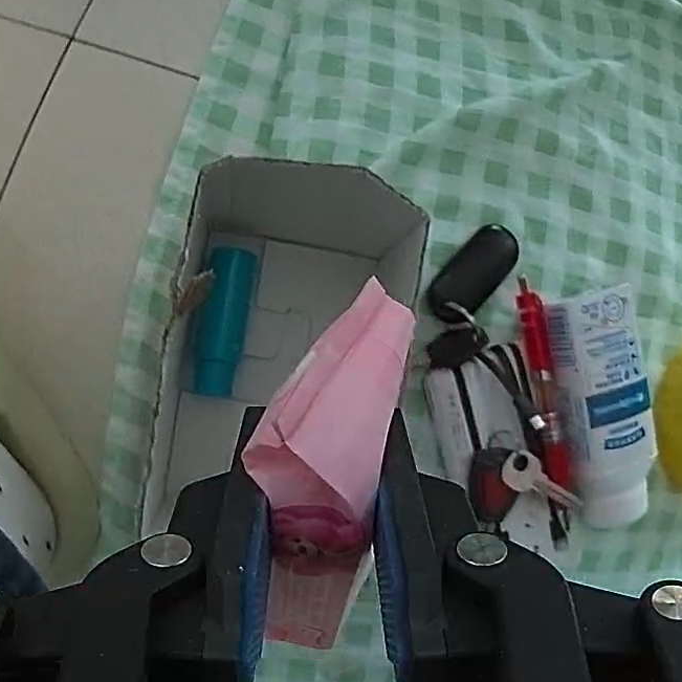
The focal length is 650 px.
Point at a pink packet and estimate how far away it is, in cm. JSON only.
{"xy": [320, 438], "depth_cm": 9.1}
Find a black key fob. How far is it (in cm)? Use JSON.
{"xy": [482, 263], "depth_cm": 36.5}
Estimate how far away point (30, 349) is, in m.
0.340
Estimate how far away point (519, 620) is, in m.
0.056
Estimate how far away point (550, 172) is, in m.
0.388
